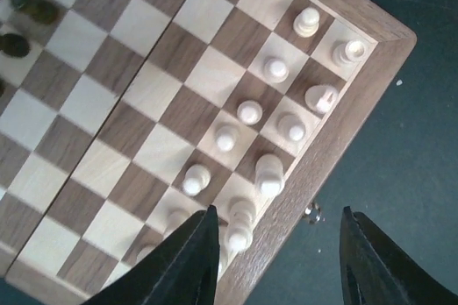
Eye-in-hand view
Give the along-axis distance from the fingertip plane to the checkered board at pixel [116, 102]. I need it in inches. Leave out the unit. 5.1
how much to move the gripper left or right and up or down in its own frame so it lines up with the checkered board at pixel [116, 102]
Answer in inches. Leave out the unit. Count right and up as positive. (-4.3, -0.8)
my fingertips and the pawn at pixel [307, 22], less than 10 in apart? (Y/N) Y
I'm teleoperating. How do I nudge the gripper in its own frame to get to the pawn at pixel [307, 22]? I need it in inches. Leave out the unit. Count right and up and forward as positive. (0.6, 1.2, 5.2)
